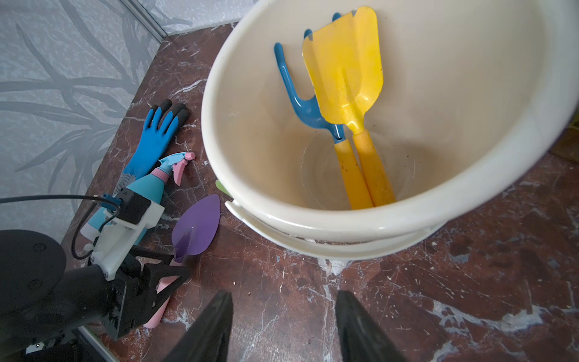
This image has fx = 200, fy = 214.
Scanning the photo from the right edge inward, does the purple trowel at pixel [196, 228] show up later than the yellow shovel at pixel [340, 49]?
Yes.
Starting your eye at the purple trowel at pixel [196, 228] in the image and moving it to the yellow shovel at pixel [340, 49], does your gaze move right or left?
Right.
